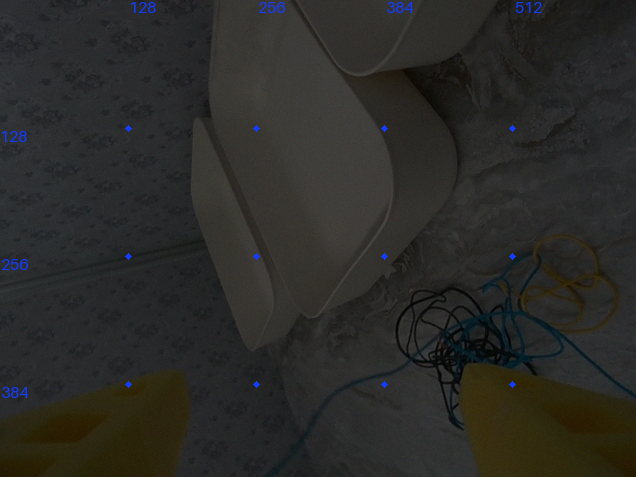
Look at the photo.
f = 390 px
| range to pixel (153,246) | 37.5 inches |
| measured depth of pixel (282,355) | 30.2 inches |
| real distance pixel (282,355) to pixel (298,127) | 18.2 inches |
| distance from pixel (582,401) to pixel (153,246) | 39.0 inches |
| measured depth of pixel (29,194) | 26.2 inches |
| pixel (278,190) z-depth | 20.4 inches |
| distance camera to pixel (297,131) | 19.5 inches |
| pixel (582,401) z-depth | 2.8 inches |
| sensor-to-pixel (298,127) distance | 19.5 inches |
